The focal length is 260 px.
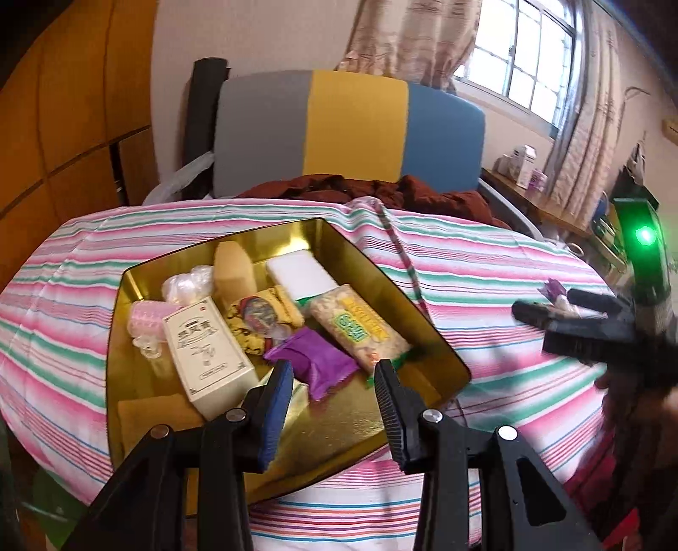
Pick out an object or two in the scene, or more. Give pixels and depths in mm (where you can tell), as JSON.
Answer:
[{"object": "glossy purple sachet", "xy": [316, 365], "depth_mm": 201}, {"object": "shiny gold metal tin", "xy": [140, 296]}, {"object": "white block", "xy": [302, 273], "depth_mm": 300}, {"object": "clear snack packet", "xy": [360, 329]}, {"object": "tan block", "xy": [232, 267], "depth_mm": 253}, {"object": "cream carton", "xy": [210, 354], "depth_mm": 174}]

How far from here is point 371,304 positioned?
29.3 cm

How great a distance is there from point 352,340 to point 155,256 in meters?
0.341

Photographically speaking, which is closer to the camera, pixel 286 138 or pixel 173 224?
pixel 173 224

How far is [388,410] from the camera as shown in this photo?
3.54 inches

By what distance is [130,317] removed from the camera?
217 millimetres

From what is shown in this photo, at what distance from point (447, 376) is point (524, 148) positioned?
4.557ft

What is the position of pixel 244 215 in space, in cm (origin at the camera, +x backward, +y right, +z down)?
(-44.1, -16.2, -14.8)

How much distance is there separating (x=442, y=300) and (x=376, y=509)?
0.865 ft

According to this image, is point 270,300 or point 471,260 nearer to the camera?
point 270,300

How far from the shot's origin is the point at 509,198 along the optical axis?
0.967m

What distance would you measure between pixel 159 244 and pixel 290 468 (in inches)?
15.65

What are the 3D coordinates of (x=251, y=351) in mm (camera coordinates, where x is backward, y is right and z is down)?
(-226, -74, 51)

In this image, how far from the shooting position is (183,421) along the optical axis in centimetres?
15.3

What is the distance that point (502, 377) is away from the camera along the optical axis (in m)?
0.242

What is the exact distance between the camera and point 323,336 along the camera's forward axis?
245 millimetres

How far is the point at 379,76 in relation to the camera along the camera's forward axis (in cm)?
74.8

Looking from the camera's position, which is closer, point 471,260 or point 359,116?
point 471,260
